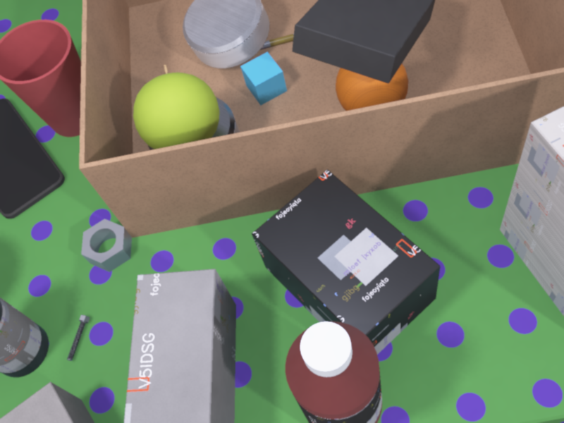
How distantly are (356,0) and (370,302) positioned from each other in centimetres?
28.2

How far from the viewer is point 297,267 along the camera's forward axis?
0.509 m

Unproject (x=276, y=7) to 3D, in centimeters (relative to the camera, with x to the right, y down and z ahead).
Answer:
(-0.6, -22.2, 73.3)

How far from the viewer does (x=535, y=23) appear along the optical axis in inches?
23.76

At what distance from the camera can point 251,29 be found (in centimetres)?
65.9

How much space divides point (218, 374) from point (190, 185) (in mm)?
160

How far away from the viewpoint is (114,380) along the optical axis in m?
0.560

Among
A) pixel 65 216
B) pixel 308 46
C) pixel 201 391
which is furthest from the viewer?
pixel 65 216

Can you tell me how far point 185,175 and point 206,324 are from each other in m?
0.128

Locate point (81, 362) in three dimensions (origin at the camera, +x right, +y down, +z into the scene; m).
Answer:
(-0.170, 0.128, 0.571)

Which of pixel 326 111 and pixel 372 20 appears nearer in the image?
pixel 372 20

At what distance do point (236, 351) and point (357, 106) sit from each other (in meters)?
0.239

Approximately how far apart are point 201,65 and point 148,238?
202 mm

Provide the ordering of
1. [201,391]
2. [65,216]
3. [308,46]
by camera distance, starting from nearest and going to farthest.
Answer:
[201,391] → [308,46] → [65,216]

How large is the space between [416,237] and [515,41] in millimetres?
235

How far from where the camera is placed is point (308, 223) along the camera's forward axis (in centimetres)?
52.6

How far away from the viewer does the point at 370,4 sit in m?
0.603

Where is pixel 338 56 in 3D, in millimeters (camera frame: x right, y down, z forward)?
(48, -131, 570)

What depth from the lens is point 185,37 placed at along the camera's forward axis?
0.681 metres

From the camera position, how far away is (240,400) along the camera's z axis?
0.536 m

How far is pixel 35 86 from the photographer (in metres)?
0.606

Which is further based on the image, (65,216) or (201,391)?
(65,216)
